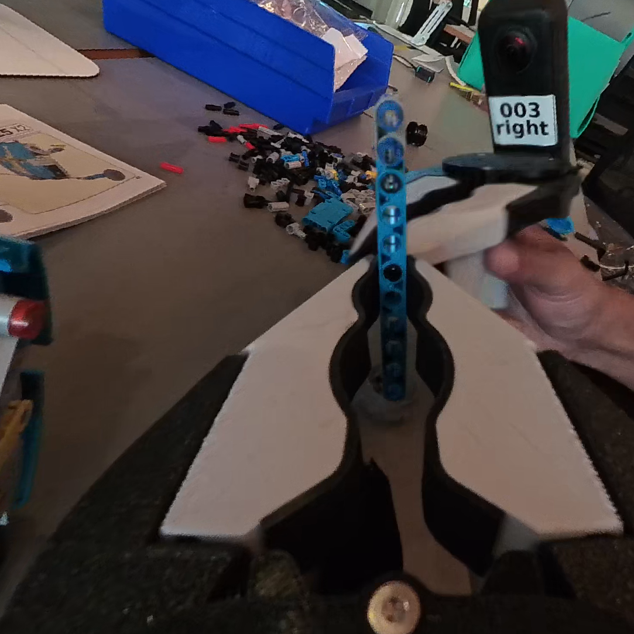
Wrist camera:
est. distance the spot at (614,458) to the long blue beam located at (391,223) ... 75 millimeters
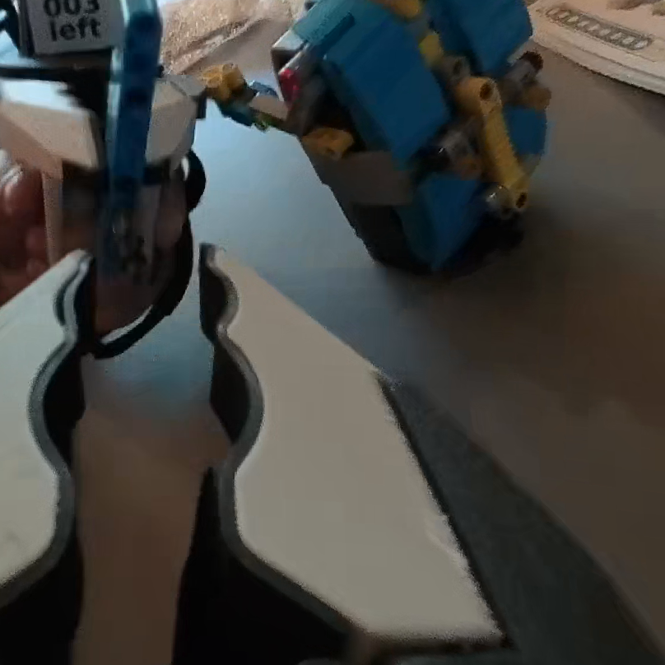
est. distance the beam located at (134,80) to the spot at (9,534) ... 100 millimeters
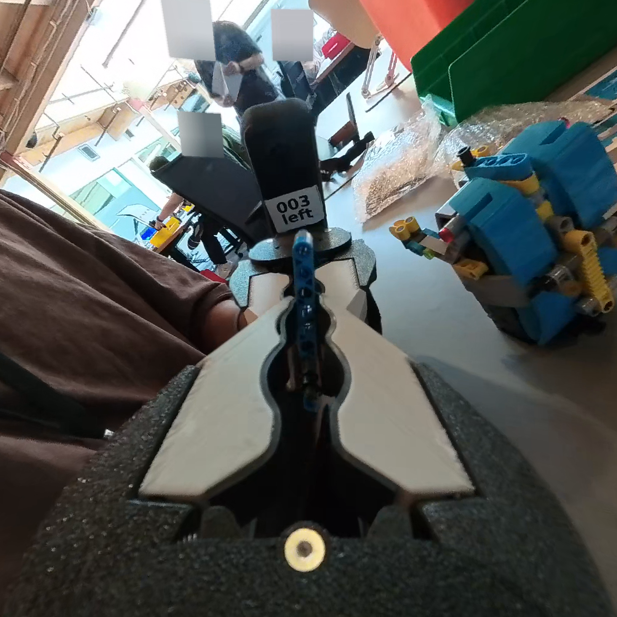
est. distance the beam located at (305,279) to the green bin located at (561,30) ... 459 millimeters
